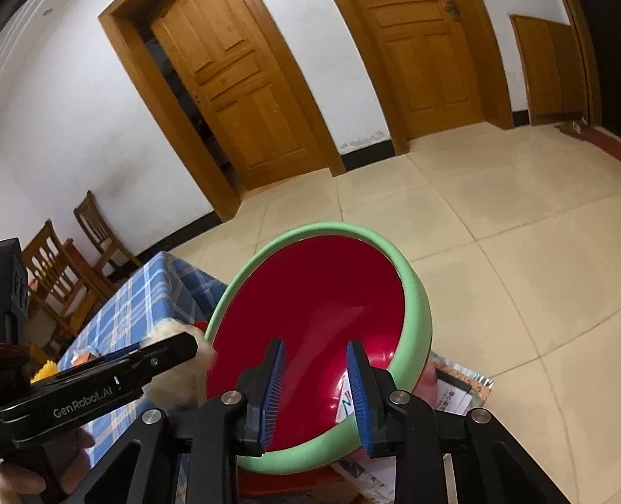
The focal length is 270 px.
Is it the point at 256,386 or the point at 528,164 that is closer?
the point at 256,386

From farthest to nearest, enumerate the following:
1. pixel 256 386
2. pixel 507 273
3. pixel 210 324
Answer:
pixel 507 273 > pixel 210 324 > pixel 256 386

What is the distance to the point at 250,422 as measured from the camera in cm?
6.6

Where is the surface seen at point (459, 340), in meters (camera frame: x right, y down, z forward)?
(0.411, 0.236, 0.631)

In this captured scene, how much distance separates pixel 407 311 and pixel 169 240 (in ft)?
7.580

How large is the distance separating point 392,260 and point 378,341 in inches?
9.05

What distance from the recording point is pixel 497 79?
1229mm

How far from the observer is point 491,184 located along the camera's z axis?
1055 mm

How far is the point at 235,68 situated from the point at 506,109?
191.5 cm

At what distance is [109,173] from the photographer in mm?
1653

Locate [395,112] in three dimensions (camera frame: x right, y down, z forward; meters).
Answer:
(0.525, -0.898, 1.479)

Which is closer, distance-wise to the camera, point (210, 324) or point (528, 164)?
point (210, 324)

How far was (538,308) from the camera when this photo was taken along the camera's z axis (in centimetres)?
56.3

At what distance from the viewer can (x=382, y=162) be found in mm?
1644

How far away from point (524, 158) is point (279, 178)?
175.9 cm

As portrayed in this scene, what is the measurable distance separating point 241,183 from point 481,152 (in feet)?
6.268

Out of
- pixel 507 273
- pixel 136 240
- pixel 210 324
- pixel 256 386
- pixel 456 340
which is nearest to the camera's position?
pixel 256 386

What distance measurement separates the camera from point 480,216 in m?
0.938

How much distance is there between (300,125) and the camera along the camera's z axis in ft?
5.746

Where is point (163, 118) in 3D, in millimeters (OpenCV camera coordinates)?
(-980, -918, 1454)

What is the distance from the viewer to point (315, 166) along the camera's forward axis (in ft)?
6.357

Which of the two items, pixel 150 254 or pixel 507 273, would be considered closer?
pixel 507 273

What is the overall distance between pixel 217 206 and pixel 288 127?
2.536 feet
